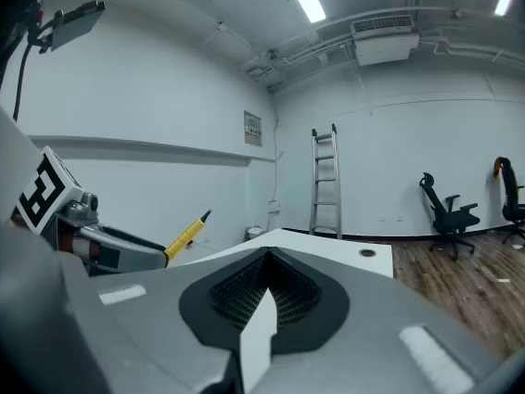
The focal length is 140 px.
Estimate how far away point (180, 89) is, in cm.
129.1
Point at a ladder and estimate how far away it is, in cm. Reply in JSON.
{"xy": [332, 135], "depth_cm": 207.0}
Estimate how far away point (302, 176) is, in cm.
246.8
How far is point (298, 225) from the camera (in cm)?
251.6
